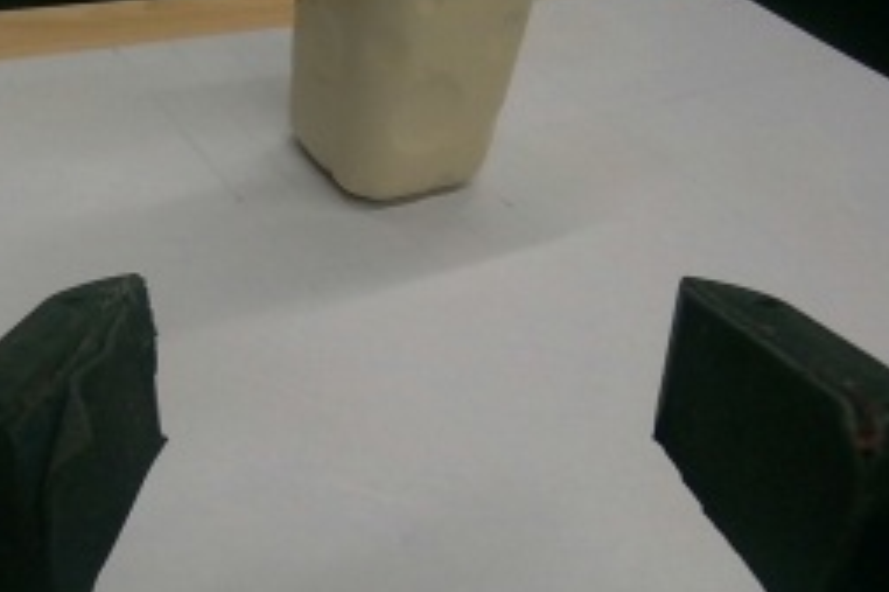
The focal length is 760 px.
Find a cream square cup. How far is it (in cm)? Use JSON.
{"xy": [407, 33], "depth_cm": 29.0}
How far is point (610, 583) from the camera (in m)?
0.241
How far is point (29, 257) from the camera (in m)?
0.297
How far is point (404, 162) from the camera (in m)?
0.337
